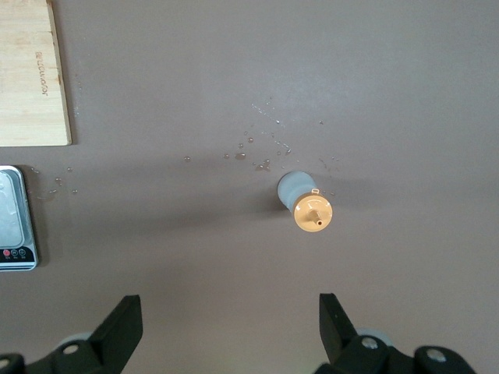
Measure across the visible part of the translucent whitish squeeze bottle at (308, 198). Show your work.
Actual span ~ 5.0 cm
Edges: (291, 211), (319, 191)
Span in pixels = sqrt((319 - 291)**2 + (211 - 191)**2) = 34 px
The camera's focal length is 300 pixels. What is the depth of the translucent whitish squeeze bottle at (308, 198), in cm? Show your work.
Depth = focal length * actual span / span in pixels = 300 * 5.0 / 34 = 44.1 cm
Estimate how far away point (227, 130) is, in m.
0.546
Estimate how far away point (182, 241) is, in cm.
59.1
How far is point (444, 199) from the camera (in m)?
0.577
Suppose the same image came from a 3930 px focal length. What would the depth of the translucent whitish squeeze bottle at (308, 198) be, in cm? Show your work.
Depth = focal length * actual span / span in pixels = 3930 * 5.0 / 34 = 577.9 cm
